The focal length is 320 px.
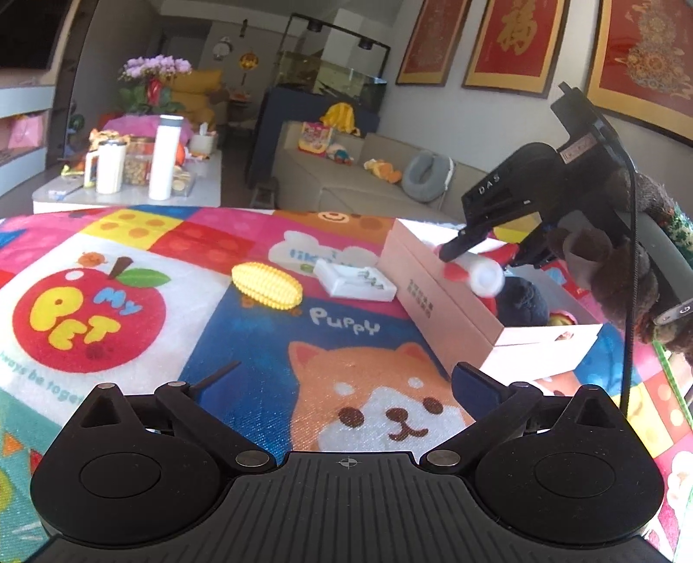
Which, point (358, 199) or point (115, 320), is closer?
point (115, 320)

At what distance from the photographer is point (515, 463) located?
0.054m

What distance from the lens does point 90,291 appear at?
0.194 metres

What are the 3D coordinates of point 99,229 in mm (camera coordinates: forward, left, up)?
(270, 266, 61)

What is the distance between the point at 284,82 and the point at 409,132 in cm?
117.5

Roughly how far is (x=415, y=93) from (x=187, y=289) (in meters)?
2.517

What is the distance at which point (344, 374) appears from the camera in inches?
8.60

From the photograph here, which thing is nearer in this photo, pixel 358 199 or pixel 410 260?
pixel 410 260

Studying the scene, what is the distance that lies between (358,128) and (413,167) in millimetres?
1136

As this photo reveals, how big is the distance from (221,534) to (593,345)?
43.4cm

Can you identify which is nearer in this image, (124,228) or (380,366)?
(380,366)

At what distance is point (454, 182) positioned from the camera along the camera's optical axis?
1.477m

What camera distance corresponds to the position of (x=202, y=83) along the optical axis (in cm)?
212.2

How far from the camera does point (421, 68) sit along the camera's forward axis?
2.064 metres

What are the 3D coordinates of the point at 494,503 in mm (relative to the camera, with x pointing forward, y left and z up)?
(44, -26, -39)

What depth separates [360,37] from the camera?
2.324 metres

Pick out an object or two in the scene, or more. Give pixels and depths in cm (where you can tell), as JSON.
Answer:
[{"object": "low white table", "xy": [130, 195], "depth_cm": 68.2}, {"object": "beige sofa", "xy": [368, 182]}, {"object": "open pink-white box", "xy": [451, 312], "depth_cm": 25.5}, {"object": "brown fuzzy sleeve", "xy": [607, 269]}, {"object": "patterned mat", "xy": [173, 329], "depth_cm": 20.0}, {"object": "yellow corn toy", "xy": [267, 286], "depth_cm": 24.9}]

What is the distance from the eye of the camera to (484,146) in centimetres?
157.9
